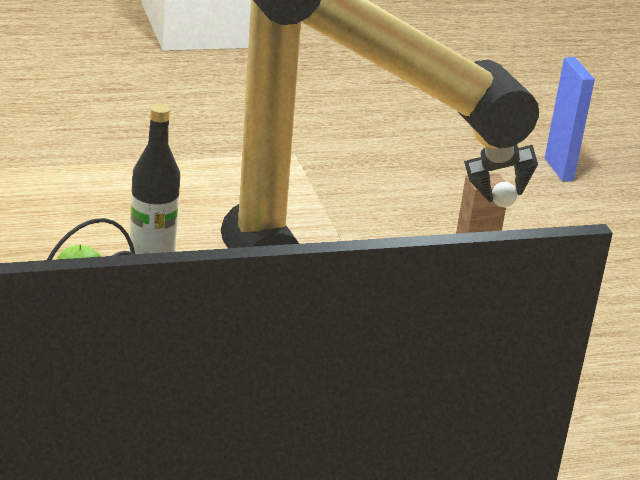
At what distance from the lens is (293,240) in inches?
103.17

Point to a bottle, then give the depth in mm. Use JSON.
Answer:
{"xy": [155, 190], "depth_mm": 2640}

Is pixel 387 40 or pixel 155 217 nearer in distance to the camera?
pixel 387 40

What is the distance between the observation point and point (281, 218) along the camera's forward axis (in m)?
2.615

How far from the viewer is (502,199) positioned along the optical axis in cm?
279.5

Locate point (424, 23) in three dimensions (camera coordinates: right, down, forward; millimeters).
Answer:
(345, -714, 5560)

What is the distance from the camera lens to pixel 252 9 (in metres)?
2.436

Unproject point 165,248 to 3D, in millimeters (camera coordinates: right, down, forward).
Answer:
(-248, 14, 2705)

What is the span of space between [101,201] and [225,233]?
0.355 metres

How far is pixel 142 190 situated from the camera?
8.678 feet

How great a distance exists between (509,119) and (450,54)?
0.133m

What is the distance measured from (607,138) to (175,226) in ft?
8.351

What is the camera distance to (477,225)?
4039mm

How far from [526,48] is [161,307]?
3818 millimetres

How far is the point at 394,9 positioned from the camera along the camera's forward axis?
18.476 feet

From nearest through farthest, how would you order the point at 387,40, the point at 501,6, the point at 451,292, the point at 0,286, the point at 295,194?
the point at 0,286 < the point at 451,292 < the point at 387,40 < the point at 295,194 < the point at 501,6

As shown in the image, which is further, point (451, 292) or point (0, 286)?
point (451, 292)

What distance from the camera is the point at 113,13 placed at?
17.655 ft
